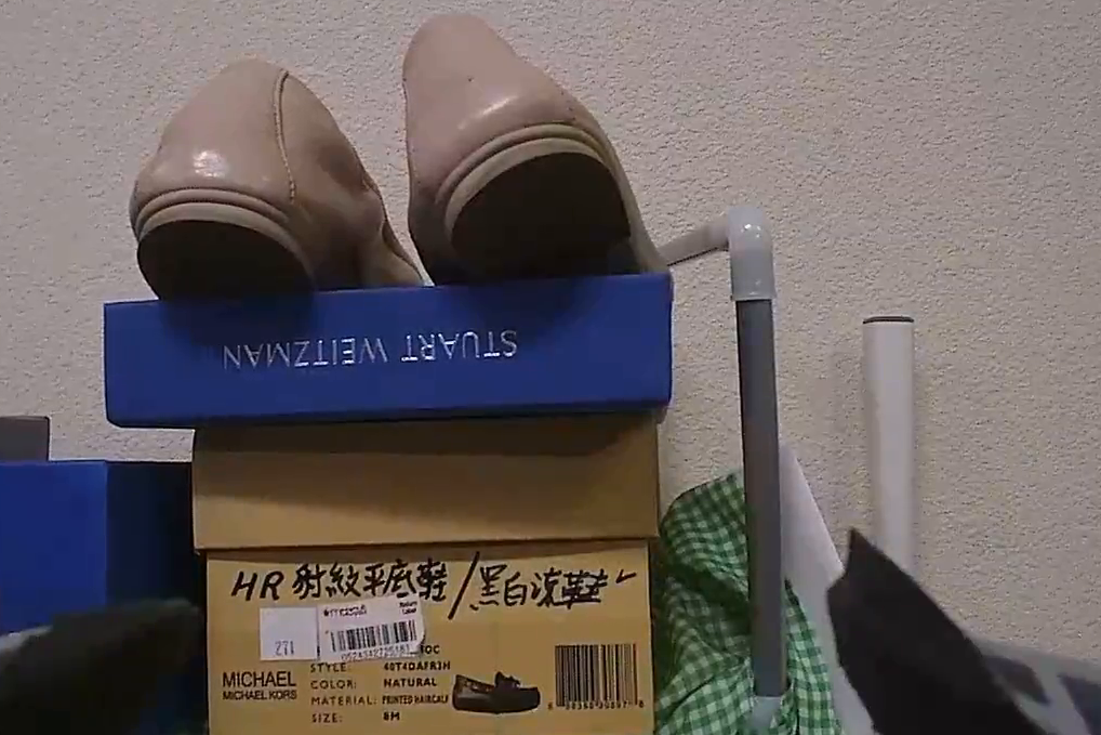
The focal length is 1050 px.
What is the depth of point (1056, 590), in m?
0.66
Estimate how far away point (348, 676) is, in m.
0.32
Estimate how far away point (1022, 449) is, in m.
0.66
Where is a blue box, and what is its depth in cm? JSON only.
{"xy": [515, 343], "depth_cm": 29.2}
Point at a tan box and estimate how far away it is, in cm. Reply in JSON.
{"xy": [409, 642], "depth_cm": 32.4}
